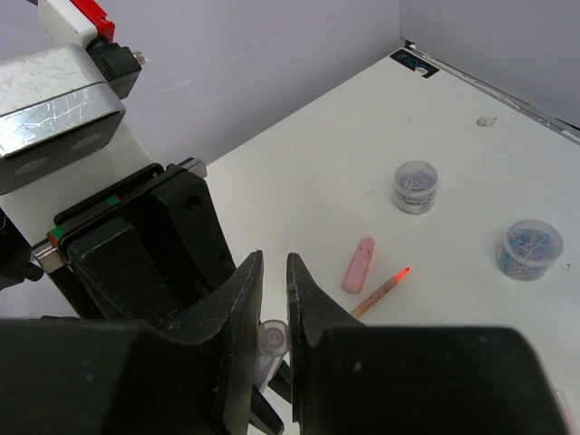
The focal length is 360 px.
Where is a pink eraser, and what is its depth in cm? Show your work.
Pixel: (353, 283)
Opposite edges: (350, 292), (368, 237)
Apparent size = sqrt((368 - 350)^2 + (292 - 237)^2) = 58 px
Real size: about 8.5 cm
Distance from the camera = focal length * real size / apparent size = 360 * 8.5 / 58 = 52.8 cm
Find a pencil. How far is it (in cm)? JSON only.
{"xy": [397, 278], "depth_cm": 47.4}
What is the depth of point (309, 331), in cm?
7.2
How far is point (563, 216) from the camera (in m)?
0.467
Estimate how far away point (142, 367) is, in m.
0.037
